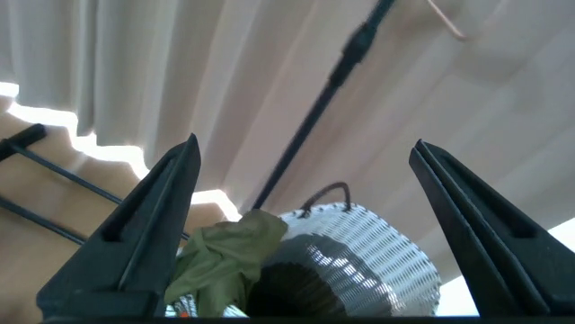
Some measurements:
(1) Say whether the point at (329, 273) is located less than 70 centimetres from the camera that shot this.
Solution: nope
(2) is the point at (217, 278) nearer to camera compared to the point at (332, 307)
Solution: yep
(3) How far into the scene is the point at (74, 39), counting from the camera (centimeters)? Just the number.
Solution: 75.5
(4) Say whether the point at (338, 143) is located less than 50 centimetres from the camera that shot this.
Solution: nope
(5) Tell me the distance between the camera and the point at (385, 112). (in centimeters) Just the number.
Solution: 75.8
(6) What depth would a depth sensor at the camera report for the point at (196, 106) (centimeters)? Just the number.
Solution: 82.7
